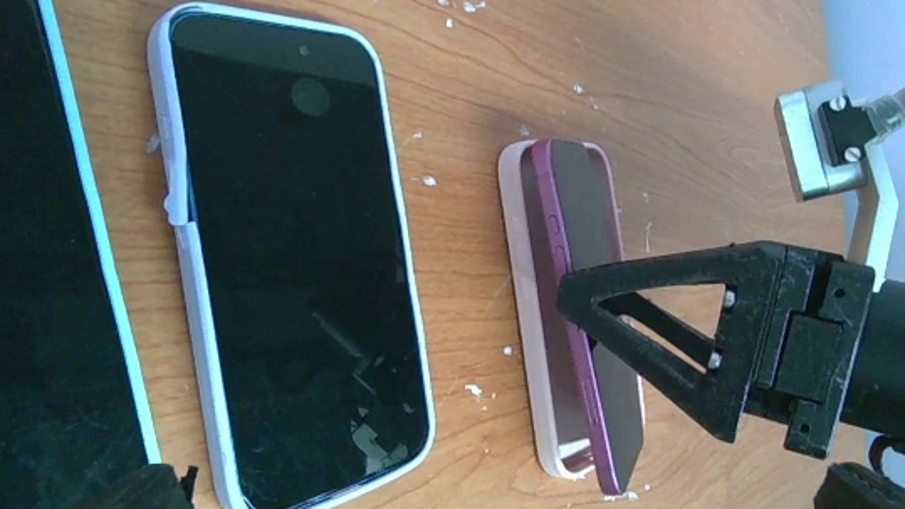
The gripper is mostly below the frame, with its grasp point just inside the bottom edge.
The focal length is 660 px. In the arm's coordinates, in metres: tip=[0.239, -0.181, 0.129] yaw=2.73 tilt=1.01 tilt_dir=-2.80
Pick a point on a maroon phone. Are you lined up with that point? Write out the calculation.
Maroon phone: at (570, 187)
Where the gripper would land if lowered vertically: (157, 451)
Gap right in the picture ≈ 0.150 m
Gap up in the picture ≈ 0.101 m
Picture right, in the arm's axes = (cos(yaw), sin(yaw)) = (cos(2.73), sin(2.73)) = (-0.916, 0.400)
Picture up, in the arm's axes = (-sin(yaw), cos(yaw)) = (-0.400, -0.916)
Move = gap right × picture right + gap up × picture up = 0.150 × (-0.916, 0.400) + 0.101 × (-0.400, -0.916) = (-0.178, -0.033) m
Goal = tip + move = (0.239, -0.181) + (-0.178, -0.033) = (0.061, -0.214) m
Distance to move = √((-0.178)² + (-0.033)²) = 0.181 m
Lined up (within 0.02 m)? 0.181 ≥ 0.02, so no
